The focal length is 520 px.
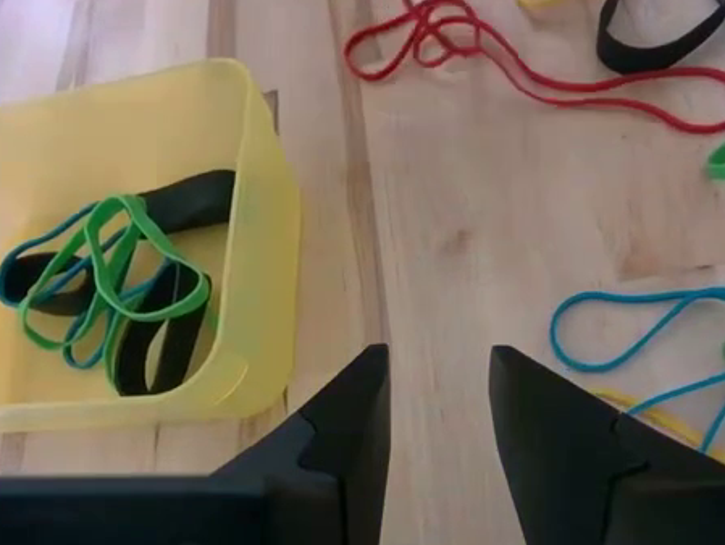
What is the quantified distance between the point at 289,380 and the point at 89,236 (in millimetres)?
105

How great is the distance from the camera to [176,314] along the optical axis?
0.207m

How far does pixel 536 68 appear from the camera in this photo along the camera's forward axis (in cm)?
23.7

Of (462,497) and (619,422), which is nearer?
(619,422)

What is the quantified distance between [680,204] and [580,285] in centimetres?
5.1

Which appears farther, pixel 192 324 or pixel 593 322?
pixel 192 324

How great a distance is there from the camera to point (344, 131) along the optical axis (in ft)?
0.827

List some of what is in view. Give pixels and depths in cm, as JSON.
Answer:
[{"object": "bin", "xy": [268, 223], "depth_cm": 19.2}]

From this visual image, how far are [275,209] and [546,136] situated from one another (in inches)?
4.69

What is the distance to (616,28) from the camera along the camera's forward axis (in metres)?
0.235

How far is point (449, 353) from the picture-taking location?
0.194 meters

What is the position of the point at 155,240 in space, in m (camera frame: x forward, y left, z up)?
(0.218, 0.084, 0.013)

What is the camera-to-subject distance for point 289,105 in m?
0.269

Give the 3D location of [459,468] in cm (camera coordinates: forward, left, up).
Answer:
(17.6, -3.3, -6.7)

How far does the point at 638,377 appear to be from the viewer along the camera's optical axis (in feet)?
0.562

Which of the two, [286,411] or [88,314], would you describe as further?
[88,314]

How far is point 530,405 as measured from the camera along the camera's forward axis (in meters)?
0.080

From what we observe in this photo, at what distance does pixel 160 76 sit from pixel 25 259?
109 millimetres
